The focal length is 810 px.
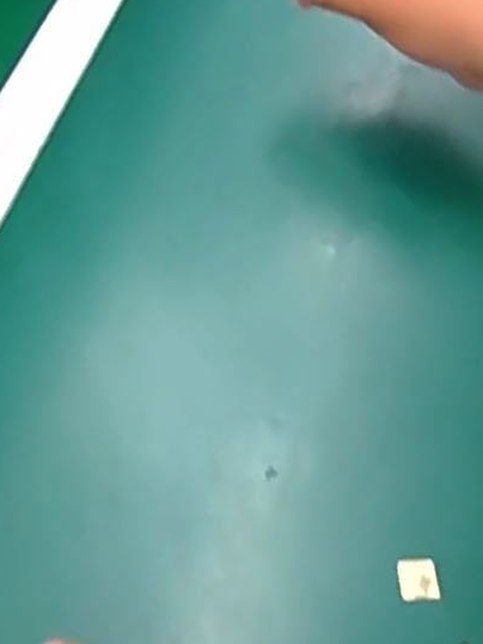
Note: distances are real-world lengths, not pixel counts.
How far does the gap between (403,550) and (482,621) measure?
0.135ft

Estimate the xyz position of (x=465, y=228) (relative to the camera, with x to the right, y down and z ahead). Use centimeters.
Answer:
(12.3, -5.2, 45.4)

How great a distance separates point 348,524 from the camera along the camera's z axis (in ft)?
1.188

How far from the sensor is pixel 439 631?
13.24 inches

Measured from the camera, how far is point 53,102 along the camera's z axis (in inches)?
19.44

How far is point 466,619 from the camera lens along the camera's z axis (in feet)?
1.112

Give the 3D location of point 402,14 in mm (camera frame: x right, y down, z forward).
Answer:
(80, -153, 409)

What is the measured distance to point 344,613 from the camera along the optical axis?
340mm

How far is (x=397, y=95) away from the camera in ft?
1.643

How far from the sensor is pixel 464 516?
14.39 inches

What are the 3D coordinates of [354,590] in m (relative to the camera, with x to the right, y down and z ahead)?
(0.047, 0.113, 0.345)

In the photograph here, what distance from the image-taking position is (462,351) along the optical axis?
1.370 ft

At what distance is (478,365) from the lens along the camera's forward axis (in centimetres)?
41.1
